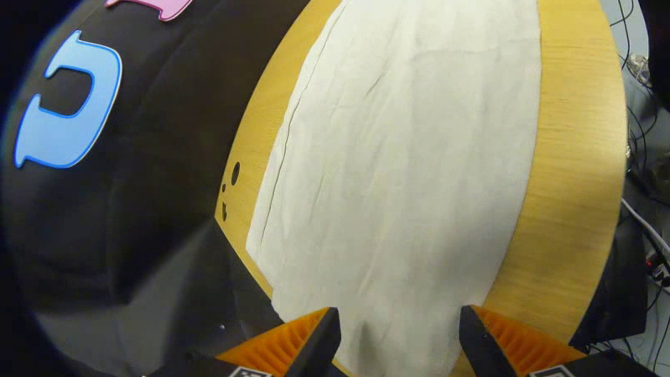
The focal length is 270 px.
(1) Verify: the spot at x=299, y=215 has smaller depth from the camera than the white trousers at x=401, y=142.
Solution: No
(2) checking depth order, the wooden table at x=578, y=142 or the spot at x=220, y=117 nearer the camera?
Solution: The wooden table at x=578, y=142
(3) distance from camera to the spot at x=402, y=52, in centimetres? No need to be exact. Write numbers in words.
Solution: Twenty-two centimetres
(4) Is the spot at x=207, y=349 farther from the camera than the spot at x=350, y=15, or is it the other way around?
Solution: The spot at x=207, y=349
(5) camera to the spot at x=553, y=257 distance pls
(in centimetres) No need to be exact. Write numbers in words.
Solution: Ten centimetres
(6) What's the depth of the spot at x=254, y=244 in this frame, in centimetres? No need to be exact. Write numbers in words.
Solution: Forty-three centimetres
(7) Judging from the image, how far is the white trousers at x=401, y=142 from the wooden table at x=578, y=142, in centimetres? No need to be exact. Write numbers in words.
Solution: Thirteen centimetres
